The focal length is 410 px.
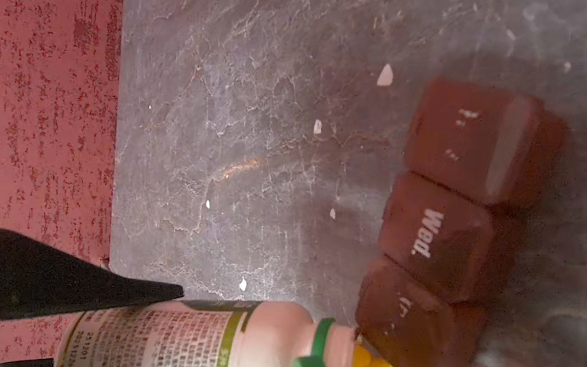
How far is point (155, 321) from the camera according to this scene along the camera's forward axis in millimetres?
141

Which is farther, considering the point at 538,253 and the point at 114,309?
the point at 114,309

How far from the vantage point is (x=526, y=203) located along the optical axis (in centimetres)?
11.5

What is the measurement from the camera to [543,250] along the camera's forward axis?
0.386 ft

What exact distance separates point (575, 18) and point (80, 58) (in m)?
0.647

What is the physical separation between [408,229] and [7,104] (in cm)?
62.5

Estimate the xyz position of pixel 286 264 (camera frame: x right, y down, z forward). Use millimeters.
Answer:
(-3, 44, 232)

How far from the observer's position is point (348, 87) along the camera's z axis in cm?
19.8

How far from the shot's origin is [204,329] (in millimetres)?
135

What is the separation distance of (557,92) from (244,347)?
0.391ft

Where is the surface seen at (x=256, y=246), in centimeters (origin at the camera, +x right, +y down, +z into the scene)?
(-2.2, 3.9, 26.1)

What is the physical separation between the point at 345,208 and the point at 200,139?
187mm

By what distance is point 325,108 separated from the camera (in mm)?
213

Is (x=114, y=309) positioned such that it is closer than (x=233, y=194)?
Yes

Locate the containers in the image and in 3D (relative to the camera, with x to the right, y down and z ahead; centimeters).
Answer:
(442, 246), at (4.5, 1.8, 12.0)

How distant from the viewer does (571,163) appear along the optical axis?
0.114 m

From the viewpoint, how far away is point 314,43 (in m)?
0.225

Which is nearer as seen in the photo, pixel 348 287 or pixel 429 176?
pixel 429 176
